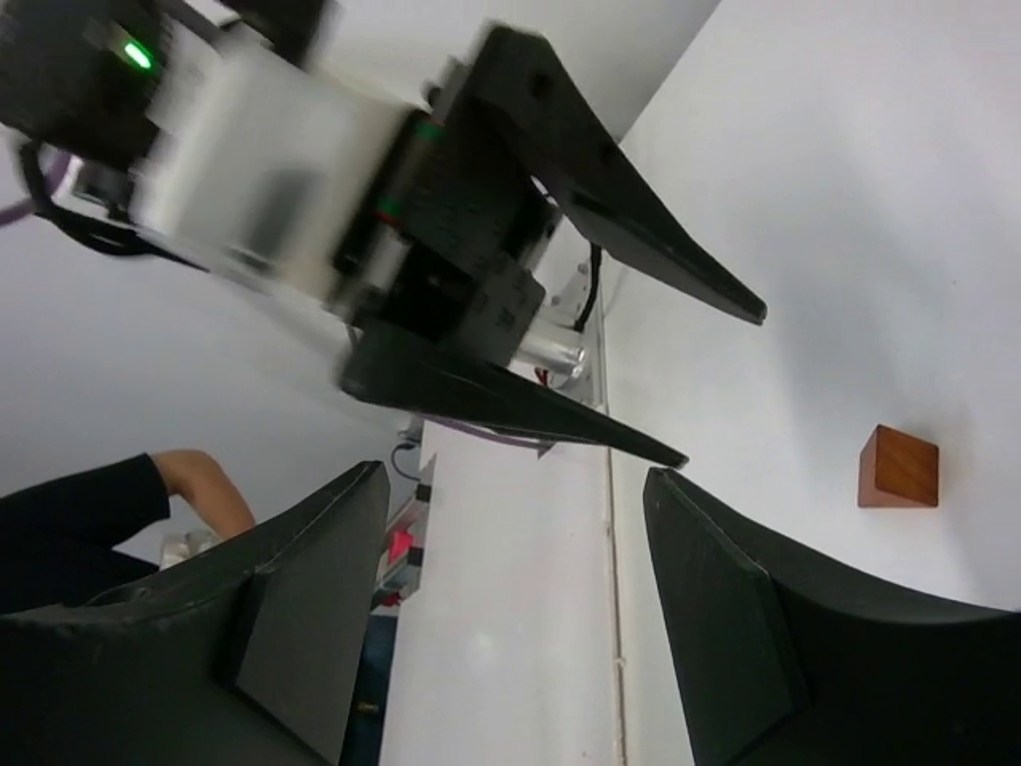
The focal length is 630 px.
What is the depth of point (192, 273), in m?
1.113
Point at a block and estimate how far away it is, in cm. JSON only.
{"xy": [898, 469], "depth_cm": 27.8}
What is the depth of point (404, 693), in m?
0.870
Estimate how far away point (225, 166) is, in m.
0.111
